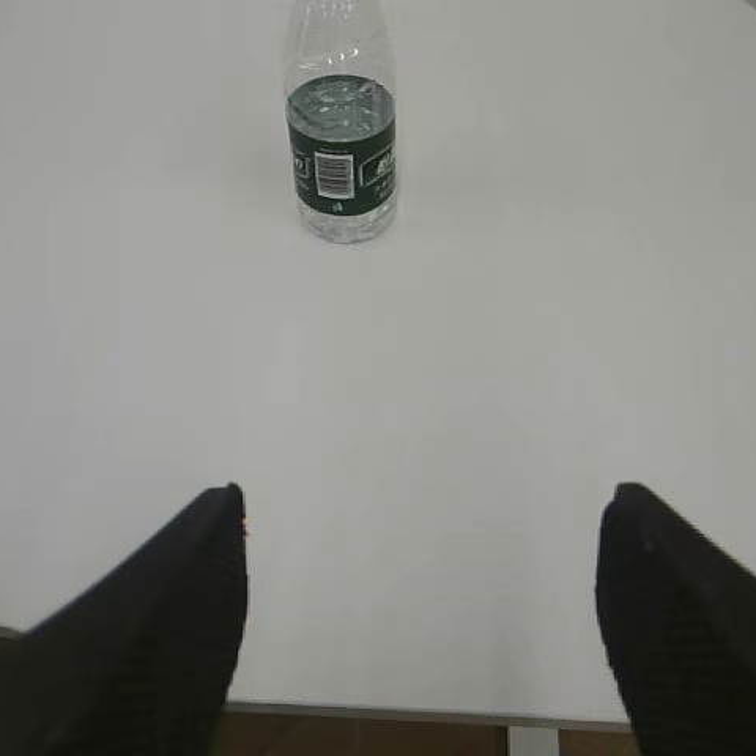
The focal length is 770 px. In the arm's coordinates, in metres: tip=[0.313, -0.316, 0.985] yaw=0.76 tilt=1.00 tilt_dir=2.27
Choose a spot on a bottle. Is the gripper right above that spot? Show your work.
Bottle: at (339, 59)
Going straight down, the gripper lands at: (358, 718)
Offset right in the image ≈ -0.022 m
Offset up in the image ≈ 0.293 m
Image right, in the arm's axes = (cos(yaw), sin(yaw)) = (cos(0.76), sin(0.76)) = (0.725, 0.689)
Image up, in the arm's axes = (-sin(yaw), cos(yaw)) = (-0.689, 0.725)
Move = offset right × image right + offset up × image up = -0.022 × (0.725, 0.689) + 0.293 × (-0.689, 0.725) = (-0.218, 0.197) m
New position = tip + move = (0.313, -0.316) + (-0.218, 0.197) = (0.095, -0.119) m
Distance to move = √((-0.218)² + 0.197²) = 0.294 m
Lined up (within 0.02 m)? 0.294 ≥ 0.02, so no
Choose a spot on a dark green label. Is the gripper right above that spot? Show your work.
Dark green label: at (344, 177)
Going straight down, the gripper lands at: (358, 718)
Offset right in the image ≈ -0.018 m
Offset up in the image ≈ 0.272 m
Image right, in the arm's axes = (cos(yaw), sin(yaw)) = (cos(0.76), sin(0.76)) = (0.725, 0.689)
Image up, in the arm's axes = (-sin(yaw), cos(yaw)) = (-0.689, 0.725)
Move = offset right × image right + offset up × image up = -0.018 × (0.725, 0.689) + 0.272 × (-0.689, 0.725) = (-0.200, 0.185) m
New position = tip + move = (0.313, -0.316) + (-0.200, 0.185) = (0.113, -0.131) m
Distance to move = √((-0.200)² + 0.185²) = 0.272 m
Lined up (within 0.02 m)? 0.272 ≥ 0.02, so no
